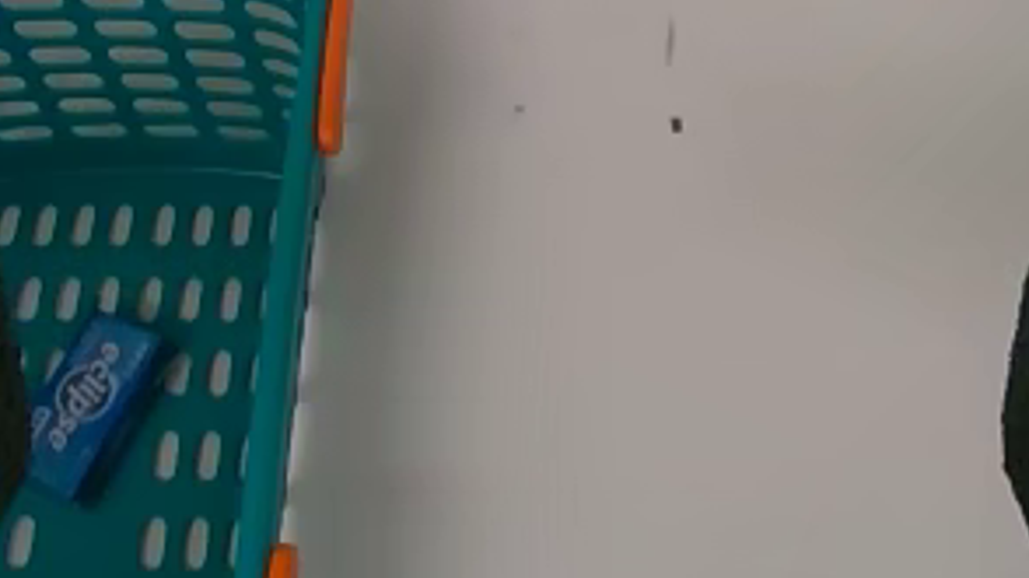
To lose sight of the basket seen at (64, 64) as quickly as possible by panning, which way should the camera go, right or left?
right
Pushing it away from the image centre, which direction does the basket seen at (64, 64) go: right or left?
left
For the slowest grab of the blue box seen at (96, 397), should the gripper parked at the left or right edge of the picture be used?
right
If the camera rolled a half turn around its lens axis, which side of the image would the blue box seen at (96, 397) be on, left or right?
right
